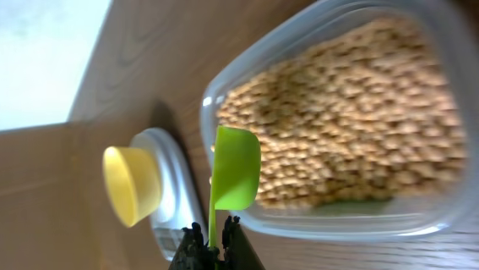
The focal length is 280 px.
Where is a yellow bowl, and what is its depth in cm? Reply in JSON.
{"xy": [130, 168], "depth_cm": 35.9}
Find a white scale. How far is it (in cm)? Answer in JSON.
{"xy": [177, 212], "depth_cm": 39.7}
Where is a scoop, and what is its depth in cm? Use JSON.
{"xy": [237, 151], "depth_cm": 12.0}
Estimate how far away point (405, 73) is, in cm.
12.7
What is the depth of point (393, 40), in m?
0.13
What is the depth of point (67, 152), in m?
1.10
